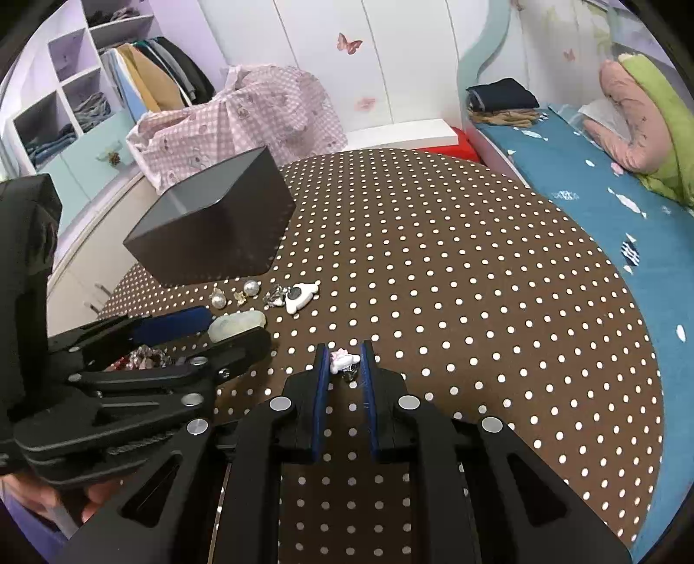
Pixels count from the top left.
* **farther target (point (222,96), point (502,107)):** Point (222,96).
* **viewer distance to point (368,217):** 0.21 m.
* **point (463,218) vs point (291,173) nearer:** Point (463,218).
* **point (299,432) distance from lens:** 0.07 m.
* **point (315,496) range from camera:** 0.09 m.
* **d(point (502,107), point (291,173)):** 1.12 m.
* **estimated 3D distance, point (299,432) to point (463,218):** 0.17 m.
